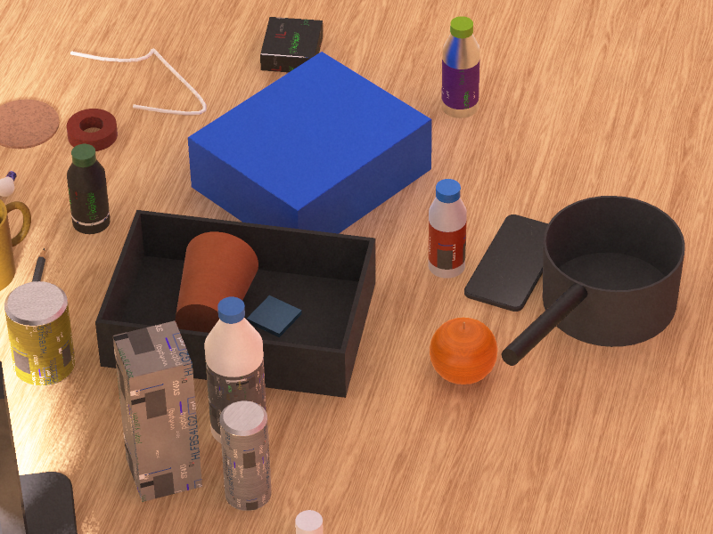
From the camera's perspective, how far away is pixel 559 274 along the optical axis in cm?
300.5

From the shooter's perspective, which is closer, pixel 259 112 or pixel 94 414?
pixel 94 414

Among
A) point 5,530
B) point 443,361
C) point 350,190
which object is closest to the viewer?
point 5,530

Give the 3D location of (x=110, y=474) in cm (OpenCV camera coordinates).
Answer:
(-28.4, 24.0, 290.4)

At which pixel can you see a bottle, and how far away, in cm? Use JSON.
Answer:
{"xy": [87, 191], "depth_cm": 314.8}

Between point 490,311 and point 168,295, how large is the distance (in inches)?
15.67

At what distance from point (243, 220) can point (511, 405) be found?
1.499 feet

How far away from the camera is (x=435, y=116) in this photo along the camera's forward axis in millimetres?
3358

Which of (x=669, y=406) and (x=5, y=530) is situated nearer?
(x=5, y=530)

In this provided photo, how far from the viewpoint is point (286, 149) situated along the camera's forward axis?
318.0 centimetres

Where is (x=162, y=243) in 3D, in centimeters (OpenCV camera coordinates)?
(-24.2, -2.9, 314.3)

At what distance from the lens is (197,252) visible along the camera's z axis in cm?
305.0

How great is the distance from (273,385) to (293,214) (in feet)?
0.77

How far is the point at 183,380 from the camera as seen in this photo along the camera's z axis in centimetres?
276.1

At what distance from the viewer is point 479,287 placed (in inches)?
122.42

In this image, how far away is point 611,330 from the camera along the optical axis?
3024mm

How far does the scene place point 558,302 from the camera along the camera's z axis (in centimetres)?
295.3

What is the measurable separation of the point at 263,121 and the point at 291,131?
42 mm
